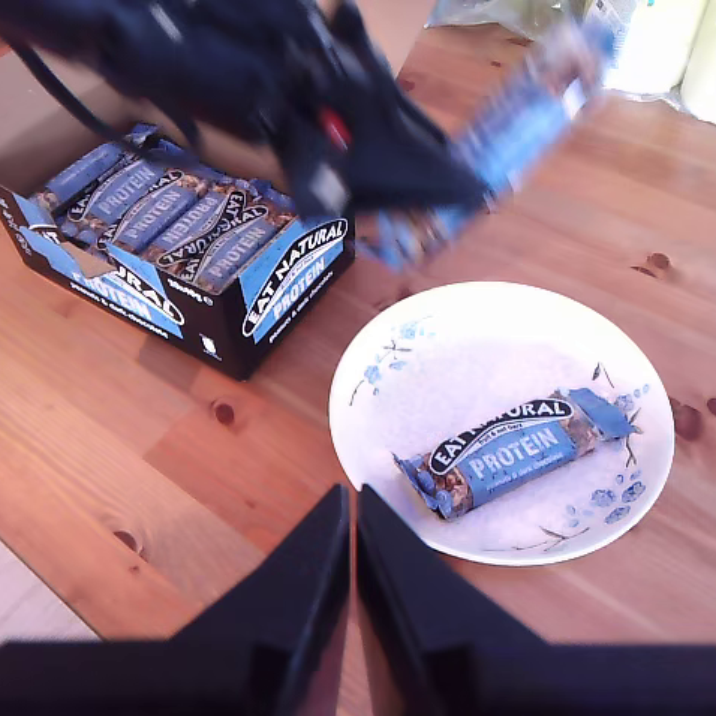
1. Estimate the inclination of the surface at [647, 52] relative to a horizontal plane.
~81 deg
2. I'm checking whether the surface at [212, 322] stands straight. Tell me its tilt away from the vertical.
~1 deg
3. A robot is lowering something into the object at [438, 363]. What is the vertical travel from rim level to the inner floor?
~2.9 cm
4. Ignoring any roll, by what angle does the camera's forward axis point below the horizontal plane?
~52 deg
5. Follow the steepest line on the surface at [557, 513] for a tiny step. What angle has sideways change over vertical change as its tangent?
~78 deg
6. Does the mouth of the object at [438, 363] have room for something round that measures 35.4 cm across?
no
